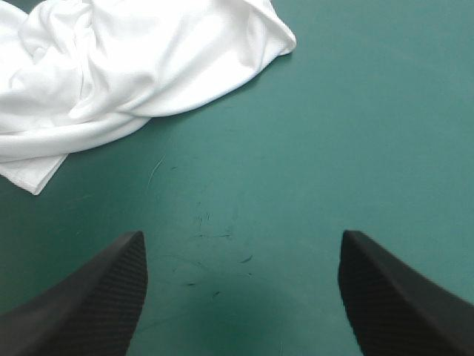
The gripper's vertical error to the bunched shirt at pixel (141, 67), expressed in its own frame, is 4.3 cm up.
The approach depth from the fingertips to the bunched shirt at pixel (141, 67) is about 16.8 cm.
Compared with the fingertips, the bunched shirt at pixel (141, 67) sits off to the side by 7.0 cm to the left.
